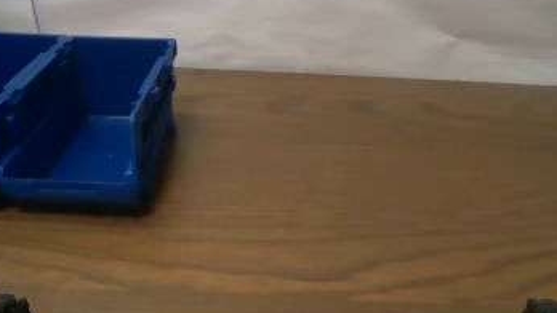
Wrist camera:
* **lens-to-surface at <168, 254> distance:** 0.342 m
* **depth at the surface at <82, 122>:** 0.472 m
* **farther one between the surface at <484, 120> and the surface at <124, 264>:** The surface at <484, 120>
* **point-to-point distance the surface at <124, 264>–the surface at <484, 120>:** 0.368 m
